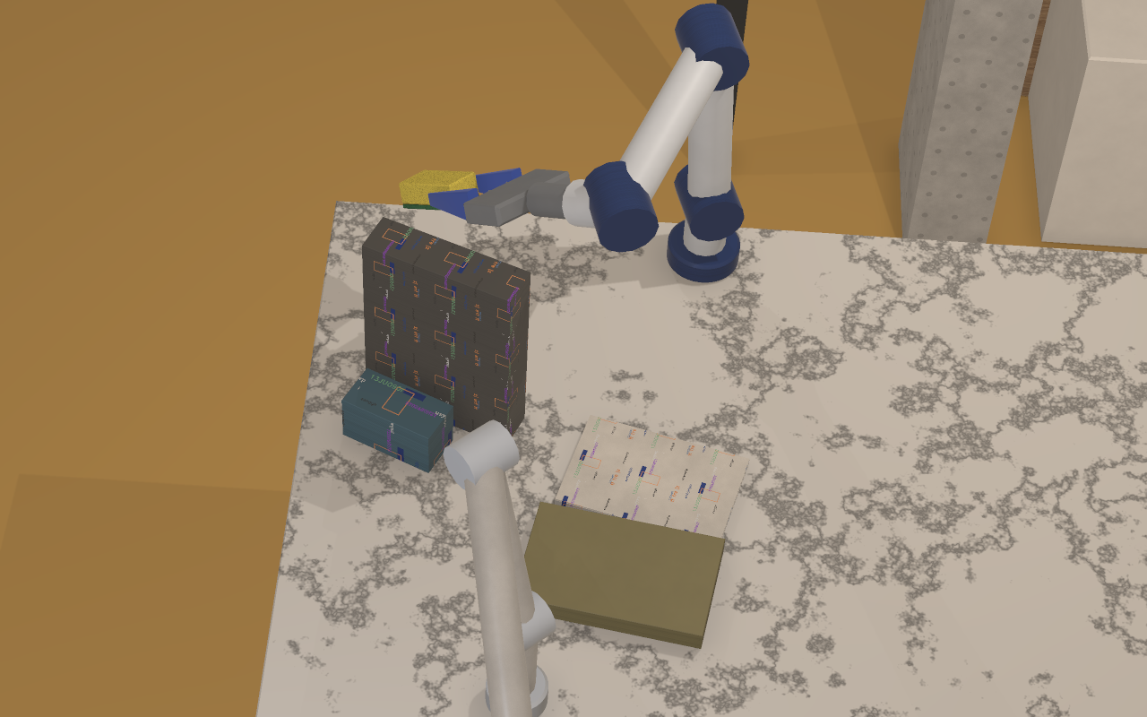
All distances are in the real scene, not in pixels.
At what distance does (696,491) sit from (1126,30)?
141.3cm

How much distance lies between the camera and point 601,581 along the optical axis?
318.0cm

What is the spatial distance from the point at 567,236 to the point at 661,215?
0.971 m

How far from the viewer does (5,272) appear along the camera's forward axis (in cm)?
440.0

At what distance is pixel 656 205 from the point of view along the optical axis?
14.985 ft

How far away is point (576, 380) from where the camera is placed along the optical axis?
342.7 centimetres

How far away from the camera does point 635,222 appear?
3.134 meters

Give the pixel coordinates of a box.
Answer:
(397, 419)

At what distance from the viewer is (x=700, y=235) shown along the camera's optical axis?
348.1cm

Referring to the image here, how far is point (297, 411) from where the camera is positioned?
4.227 m

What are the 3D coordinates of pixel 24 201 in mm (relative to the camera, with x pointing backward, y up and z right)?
(-4512, 274, -958)

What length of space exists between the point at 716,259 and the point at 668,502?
0.409m

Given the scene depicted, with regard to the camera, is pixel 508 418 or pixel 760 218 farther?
pixel 760 218

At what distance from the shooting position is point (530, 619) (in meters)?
2.955

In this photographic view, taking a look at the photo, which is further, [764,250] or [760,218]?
[760,218]

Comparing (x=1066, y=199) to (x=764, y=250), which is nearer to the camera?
(x=764, y=250)

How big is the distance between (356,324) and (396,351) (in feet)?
0.600

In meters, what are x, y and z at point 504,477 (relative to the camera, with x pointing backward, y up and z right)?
(-2.848, -0.131, -0.076)
